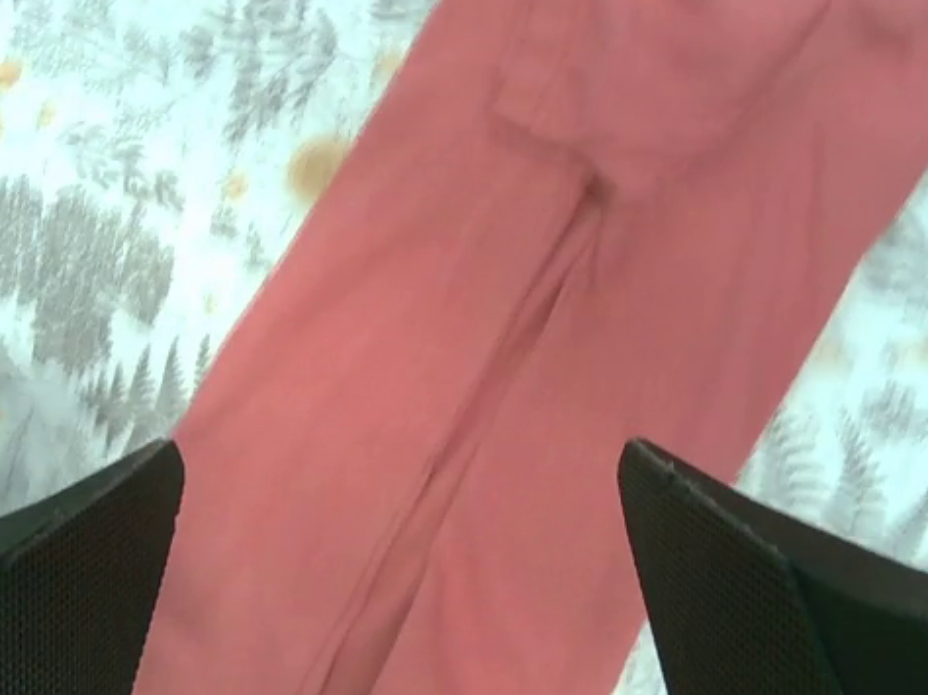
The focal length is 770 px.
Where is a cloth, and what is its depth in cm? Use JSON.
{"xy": [594, 226], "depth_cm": 37.4}
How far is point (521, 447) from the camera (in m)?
0.368
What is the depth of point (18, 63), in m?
0.483
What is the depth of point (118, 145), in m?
0.454
